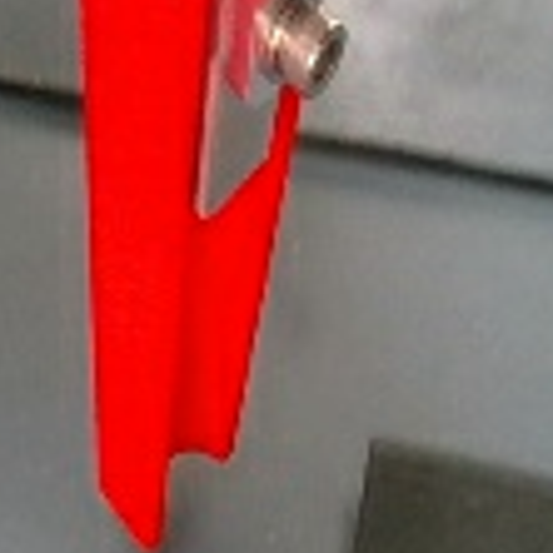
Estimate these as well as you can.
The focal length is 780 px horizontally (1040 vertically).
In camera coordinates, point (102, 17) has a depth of 142 millimeters.
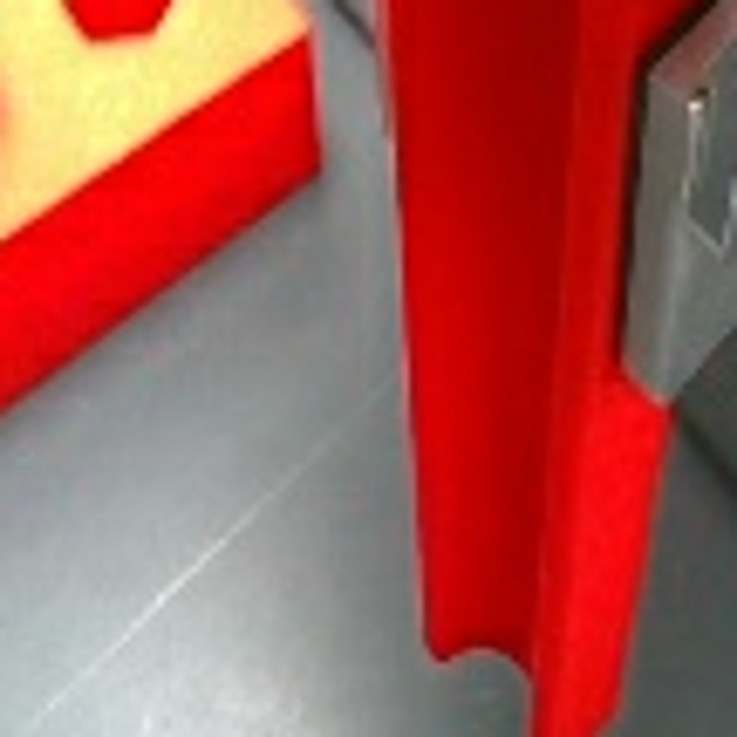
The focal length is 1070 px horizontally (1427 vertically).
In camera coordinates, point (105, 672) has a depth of 300 millimeters.
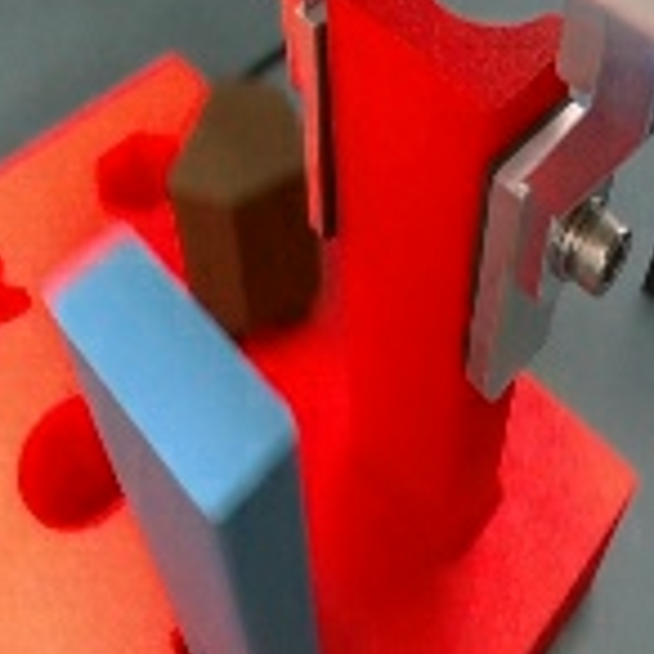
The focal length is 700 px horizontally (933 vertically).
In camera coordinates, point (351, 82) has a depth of 133 millimeters.
